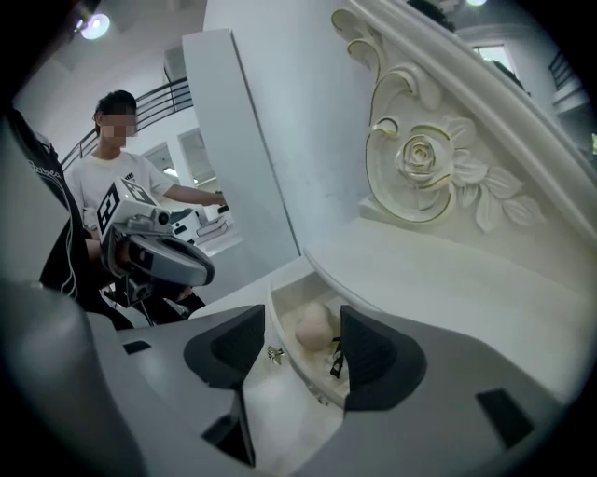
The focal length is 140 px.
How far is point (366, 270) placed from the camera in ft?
0.444

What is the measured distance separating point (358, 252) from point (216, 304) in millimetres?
323

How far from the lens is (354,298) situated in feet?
0.376

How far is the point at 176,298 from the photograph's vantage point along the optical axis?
0.148 meters

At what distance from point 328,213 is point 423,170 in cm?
29.0

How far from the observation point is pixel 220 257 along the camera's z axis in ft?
2.014

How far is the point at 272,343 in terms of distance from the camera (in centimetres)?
17.8

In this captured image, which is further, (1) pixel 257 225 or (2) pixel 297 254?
(2) pixel 297 254

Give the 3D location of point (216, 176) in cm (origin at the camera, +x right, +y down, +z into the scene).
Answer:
(-34.1, -25.8, 51.4)

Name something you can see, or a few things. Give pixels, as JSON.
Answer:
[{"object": "beige makeup sponge", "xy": [313, 326]}]

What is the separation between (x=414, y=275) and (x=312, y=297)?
14.7cm

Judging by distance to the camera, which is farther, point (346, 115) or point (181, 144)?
point (181, 144)

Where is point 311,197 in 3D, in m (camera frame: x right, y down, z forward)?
(0.040, -0.130, 0.445)

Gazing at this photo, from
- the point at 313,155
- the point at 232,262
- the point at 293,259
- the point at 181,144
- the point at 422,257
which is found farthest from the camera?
the point at 181,144

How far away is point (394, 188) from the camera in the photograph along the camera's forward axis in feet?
0.531

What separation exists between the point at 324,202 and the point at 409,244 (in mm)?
276

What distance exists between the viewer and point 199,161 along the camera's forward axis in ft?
8.686

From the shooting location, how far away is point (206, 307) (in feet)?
0.922
